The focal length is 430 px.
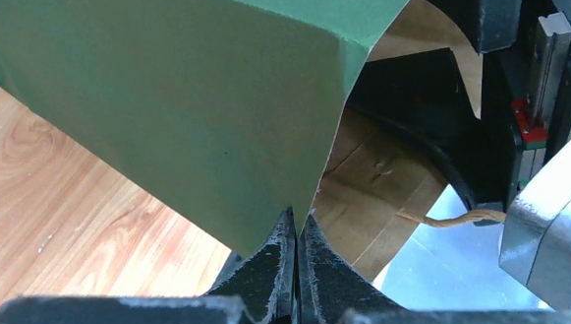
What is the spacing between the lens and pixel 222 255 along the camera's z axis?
1.140ft

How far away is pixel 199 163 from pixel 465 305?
1.510 ft

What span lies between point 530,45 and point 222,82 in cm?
10.3

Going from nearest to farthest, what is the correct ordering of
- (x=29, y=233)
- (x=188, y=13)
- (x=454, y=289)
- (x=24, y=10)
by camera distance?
(x=188, y=13) → (x=24, y=10) → (x=29, y=233) → (x=454, y=289)

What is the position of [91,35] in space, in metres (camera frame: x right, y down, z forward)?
(-0.070, -0.046, 0.157)

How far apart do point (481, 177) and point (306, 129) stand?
4.24 inches

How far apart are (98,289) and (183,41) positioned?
0.758 feet

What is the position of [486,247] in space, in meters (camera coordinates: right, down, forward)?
(0.265, 0.113, 0.546)

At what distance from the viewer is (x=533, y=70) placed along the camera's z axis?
13.2 cm

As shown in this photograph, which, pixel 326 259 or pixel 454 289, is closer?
pixel 326 259

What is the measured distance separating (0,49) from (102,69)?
0.349 feet

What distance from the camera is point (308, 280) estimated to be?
0.284ft

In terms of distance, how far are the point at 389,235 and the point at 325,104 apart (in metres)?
0.103

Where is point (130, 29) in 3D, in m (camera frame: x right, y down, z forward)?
(-0.050, -0.042, 0.138)

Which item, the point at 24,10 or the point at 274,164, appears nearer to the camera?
the point at 274,164

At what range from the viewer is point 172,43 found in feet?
0.420

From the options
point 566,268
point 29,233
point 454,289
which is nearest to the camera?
point 566,268

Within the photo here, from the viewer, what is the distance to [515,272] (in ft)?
0.358

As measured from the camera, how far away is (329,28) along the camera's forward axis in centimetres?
9.1

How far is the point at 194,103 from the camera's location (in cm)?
13.9

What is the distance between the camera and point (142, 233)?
31.6 cm

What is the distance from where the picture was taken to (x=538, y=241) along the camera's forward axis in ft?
0.308

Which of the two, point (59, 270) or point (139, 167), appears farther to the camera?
point (59, 270)
